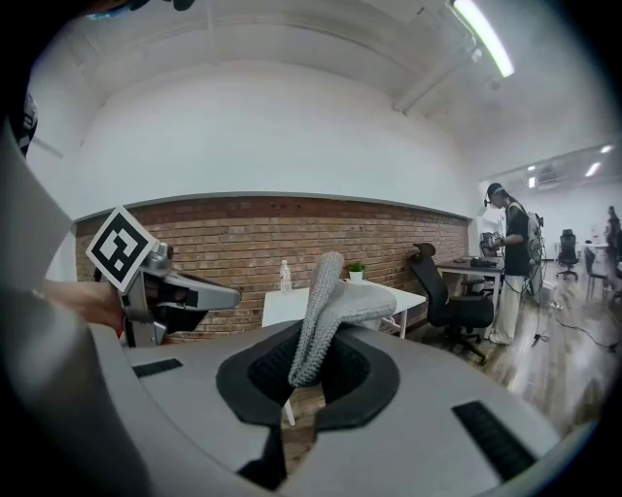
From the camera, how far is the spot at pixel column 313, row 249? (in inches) 44.0 inches
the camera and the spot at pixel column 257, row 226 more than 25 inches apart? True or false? true
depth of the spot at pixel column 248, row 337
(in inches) 2.9 inches
